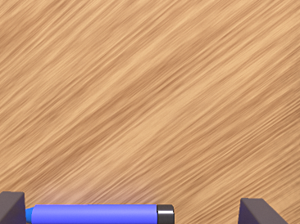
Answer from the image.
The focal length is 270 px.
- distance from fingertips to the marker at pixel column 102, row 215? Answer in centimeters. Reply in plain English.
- The marker at pixel column 102, row 215 is located 9.9 cm from the end effector's fingertips.
